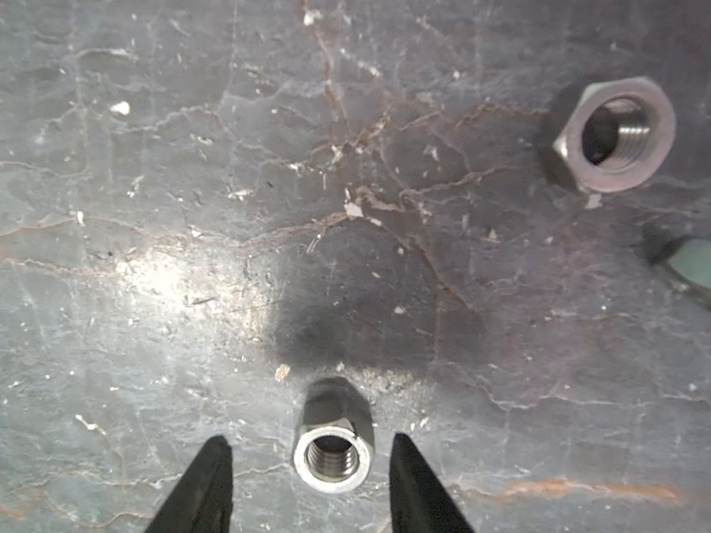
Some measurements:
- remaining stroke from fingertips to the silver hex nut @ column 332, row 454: 0.019 metres
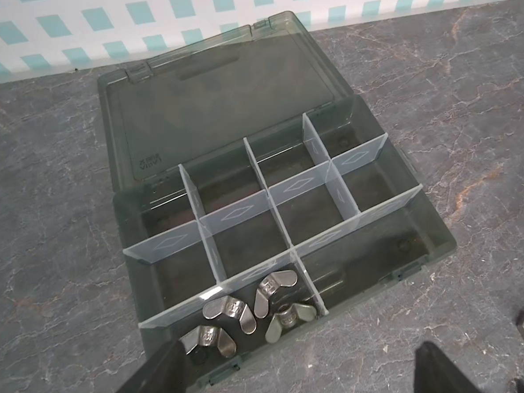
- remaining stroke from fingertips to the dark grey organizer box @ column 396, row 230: 0.223 metres
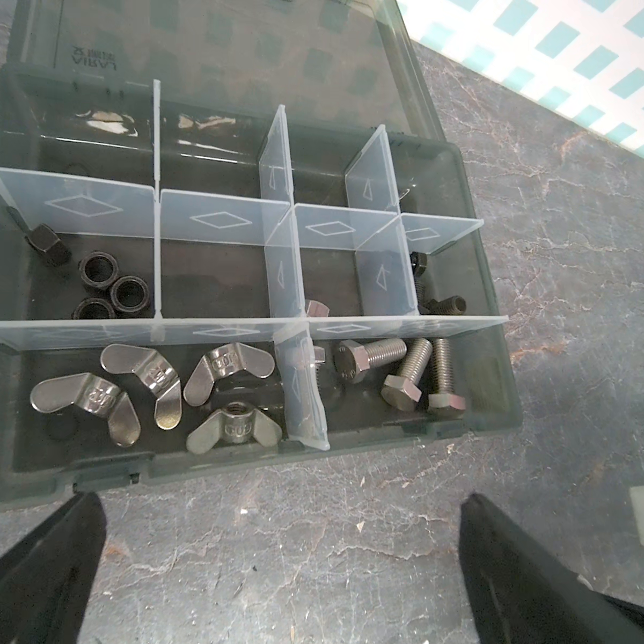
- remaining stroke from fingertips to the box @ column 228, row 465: 0.059 metres
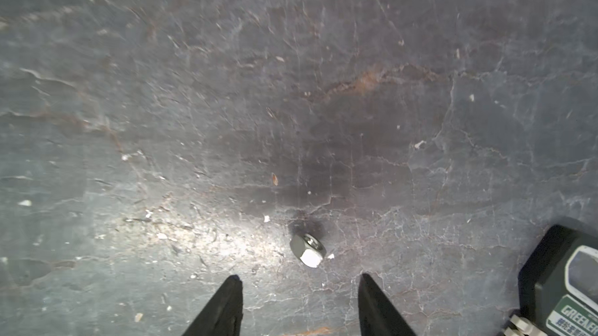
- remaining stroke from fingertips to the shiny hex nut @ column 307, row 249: 0.033 metres
